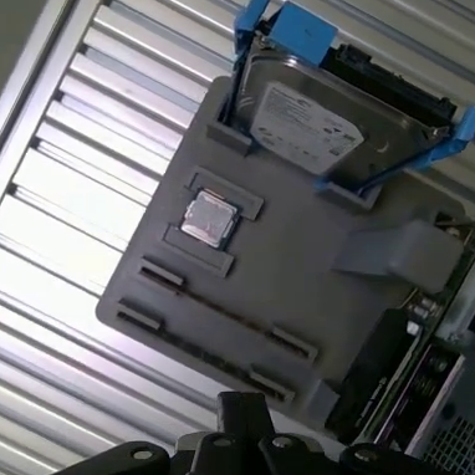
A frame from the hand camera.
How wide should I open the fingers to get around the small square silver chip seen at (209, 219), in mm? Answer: 37 millimeters
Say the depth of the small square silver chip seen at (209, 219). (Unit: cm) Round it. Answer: 35 centimeters
